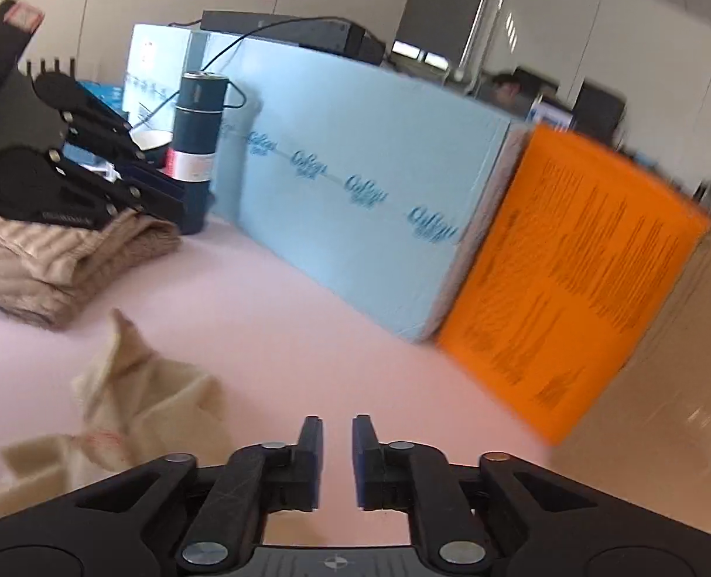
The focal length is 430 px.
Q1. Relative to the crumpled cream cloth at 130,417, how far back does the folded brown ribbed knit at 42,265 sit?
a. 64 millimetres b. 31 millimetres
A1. a

